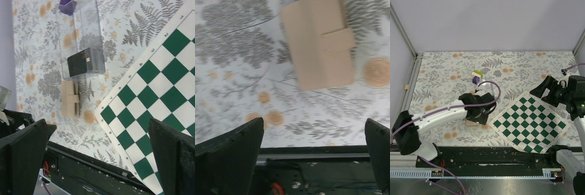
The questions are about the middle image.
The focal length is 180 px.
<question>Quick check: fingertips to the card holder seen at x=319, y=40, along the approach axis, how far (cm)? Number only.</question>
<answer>9.9</answer>
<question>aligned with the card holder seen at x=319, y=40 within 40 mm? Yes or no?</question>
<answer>yes</answer>
